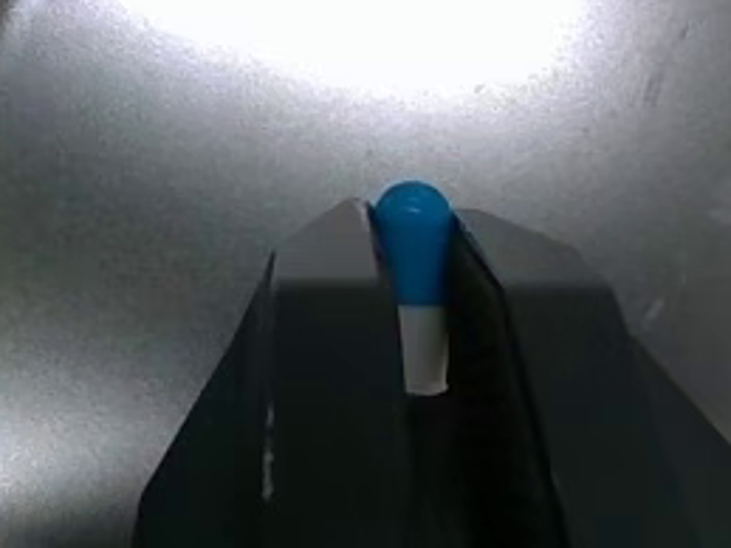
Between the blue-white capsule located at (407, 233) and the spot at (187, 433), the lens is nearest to the spot at (187, 433).
